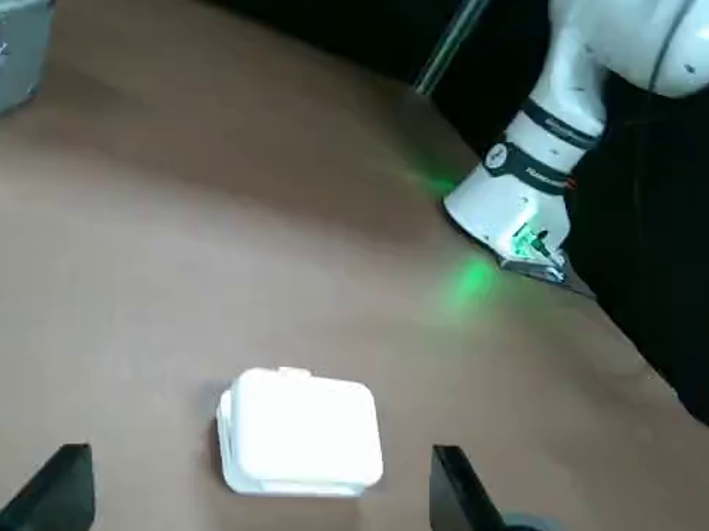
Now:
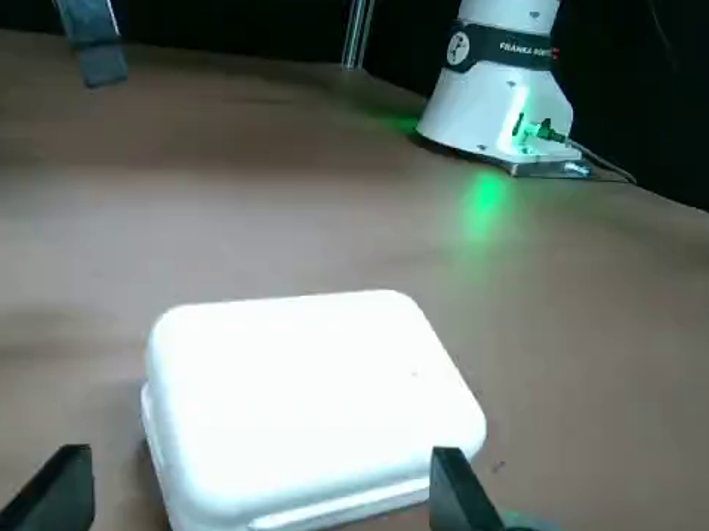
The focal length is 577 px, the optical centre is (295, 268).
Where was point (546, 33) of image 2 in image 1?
[564, 169]
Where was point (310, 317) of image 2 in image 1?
[316, 392]
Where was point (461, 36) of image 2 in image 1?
[502, 148]
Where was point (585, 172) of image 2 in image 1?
[561, 278]
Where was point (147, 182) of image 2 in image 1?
[234, 214]
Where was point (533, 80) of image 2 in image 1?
[543, 202]
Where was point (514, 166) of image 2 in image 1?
[504, 260]
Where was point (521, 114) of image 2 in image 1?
[525, 223]
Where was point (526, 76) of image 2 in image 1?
[538, 197]
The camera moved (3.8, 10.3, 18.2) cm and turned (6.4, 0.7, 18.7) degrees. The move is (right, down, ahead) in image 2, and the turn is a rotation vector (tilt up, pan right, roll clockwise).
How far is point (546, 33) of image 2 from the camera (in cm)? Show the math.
Match in image 1: (564, 169)
Lens distortion: small
With the camera's turn undone = (564, 169) rotated by (-6.4, -0.7, -18.7) degrees = (516, 156)
Parallax in y = 156 - 33 = 123 px
Pixels from centre = 156 - 268 = -112 px
Depth = (focal length * move down - pixels from centre * move ahead) / parallax = (577 * 10.3 - (-112) * 18.2) / 123 = (5943.1 - (-2038.4)) / 123 = 7981.5 / 123 = 64.9 cm
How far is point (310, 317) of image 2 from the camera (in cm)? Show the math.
Match in image 1: (316, 392)
Lens distortion: small
With the camera's turn undone = (316, 392) rotated by (-6.4, -0.7, -18.7) degrees = (360, 447)
Parallax in y = 447 - 317 = 130 px
Pixels from centre = 447 - 268 = 179 px
Depth = (focal length * move down - pixels from centre * move ahead) / parallax = (577 * 10.3 - 179 * 18.2) / 130 = (5943.1 - 3257.8) / 130 = 2685.3 / 130 = 20.7 cm
